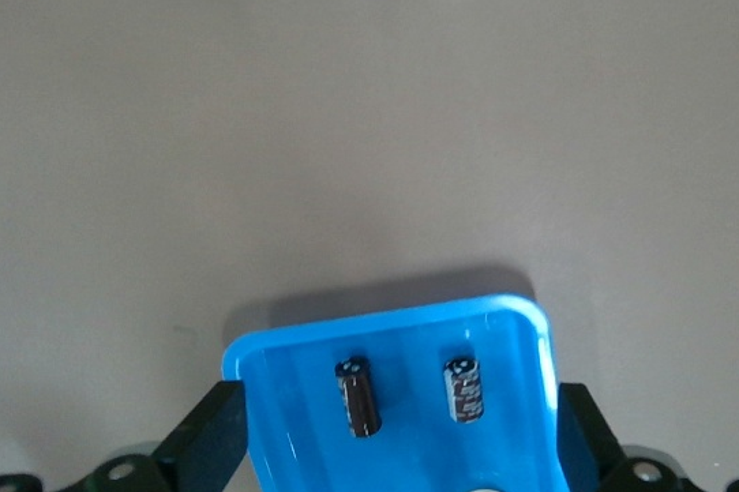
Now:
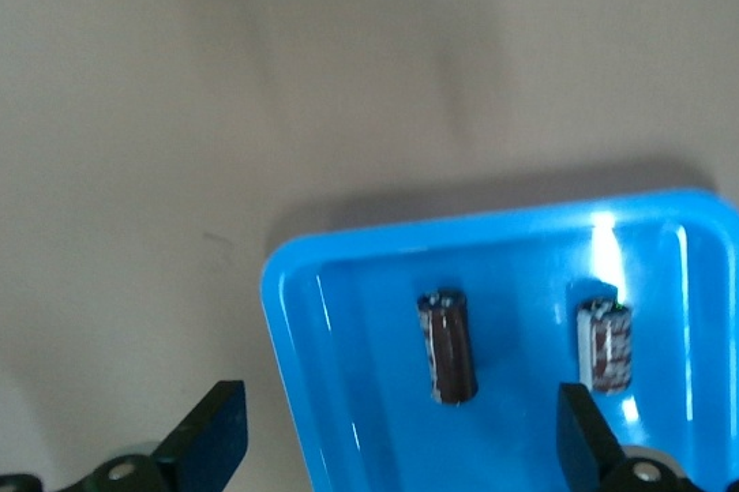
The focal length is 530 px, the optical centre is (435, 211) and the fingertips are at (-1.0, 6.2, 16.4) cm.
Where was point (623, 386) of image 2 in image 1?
[477, 417]
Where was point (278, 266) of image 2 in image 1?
[234, 353]
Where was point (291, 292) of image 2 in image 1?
[244, 369]
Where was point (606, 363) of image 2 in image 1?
[463, 402]
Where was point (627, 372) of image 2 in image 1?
[479, 407]
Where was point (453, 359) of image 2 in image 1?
[362, 407]
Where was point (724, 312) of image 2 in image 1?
[538, 368]
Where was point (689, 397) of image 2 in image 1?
[525, 421]
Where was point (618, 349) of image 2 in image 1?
[470, 393]
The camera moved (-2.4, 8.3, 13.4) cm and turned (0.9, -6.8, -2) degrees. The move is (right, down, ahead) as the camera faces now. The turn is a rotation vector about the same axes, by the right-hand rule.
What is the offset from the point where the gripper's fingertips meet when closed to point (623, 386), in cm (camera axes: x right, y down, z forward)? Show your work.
Match in image 1: (477, 417)
Lens distortion: small
Without the rotation = (477, 417) rotated by (-0.9, 6.8, 2) degrees = (534, 433)
Shift in x = 534 - 623 = -89 px
Pixels from centre = 534 - 435 = 99 px
Depth = (focal length * move right - pixels from centre * move ahead) / shift = (530 * (-2.4) - 99 * 13.4) / (-89) = (-1272 - 1326.6) / (-89) = -2598.6 / (-89) = 29.2 cm
Right of the camera ≈ 10.5 cm
Down from the camera ≈ 9.7 cm
From the fingertips = (right, down, depth) - fingertips = (10.5, 9.7, 29.2) - (-1.0, 6.2, 16.4) = (11.5, 3.5, 12.8) cm
Between the fingers? no
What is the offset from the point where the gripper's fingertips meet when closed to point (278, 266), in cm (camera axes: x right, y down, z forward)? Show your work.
Match in image 1: (234, 353)
Lens distortion: small
Without the rotation = (234, 353) rotated by (-0.9, 6.8, 2) degrees = (298, 351)
Shift in y = 351 - 266 = 85 px
Pixels from centre = 351 - 211 = 140 px
Depth = (focal length * move down - pixels from centre * move ahead) / shift = (530 * 8.3 - 140 * 13.4) / 85 = (4399 - 1876) / 85 = 2523 / 85 = 29.7 cm
Right of the camera = (x - centre x) * depth / focal length = (278 - 435) * 29.7 / 530 = -8.8 cm
Down from the camera = (y - centre y) * depth / focal length = (266 - 211) * 29.7 / 530 = 3.1 cm
From the fingertips = (right, down, depth) - fingertips = (-8.8, 3.1, 29.7) - (-1.0, 6.2, 16.4) = (-7.8, -3.1, 13.3) cm
Between the fingers? no
